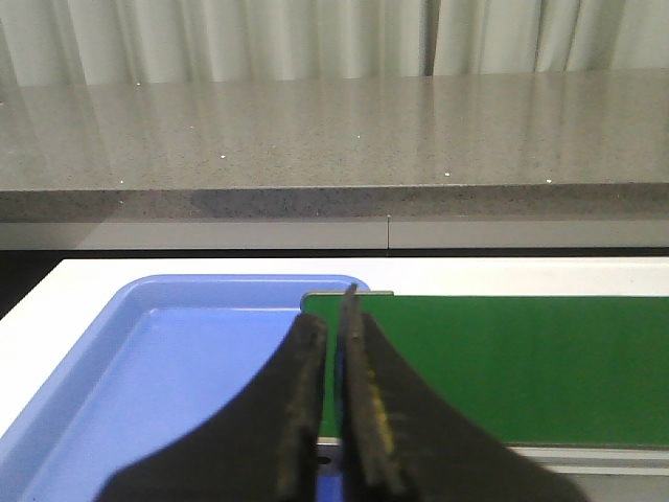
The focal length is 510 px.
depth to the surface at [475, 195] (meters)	0.586
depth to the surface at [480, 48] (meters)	1.090
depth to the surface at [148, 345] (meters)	0.494
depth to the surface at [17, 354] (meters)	0.491
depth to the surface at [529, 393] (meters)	0.333
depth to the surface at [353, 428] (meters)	0.079
